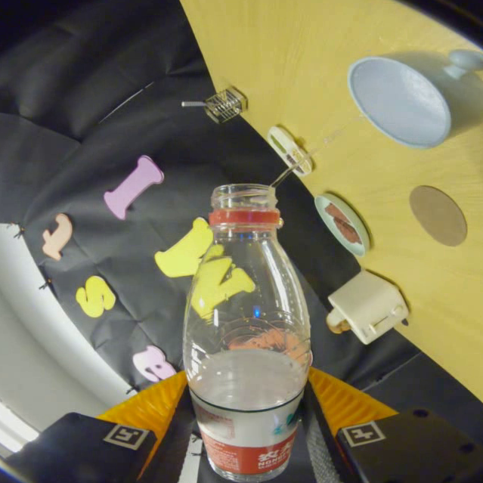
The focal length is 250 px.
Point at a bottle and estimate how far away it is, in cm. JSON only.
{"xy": [246, 313], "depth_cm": 9.5}
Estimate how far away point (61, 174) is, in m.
0.896
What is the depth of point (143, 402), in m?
0.096
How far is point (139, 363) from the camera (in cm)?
114.4
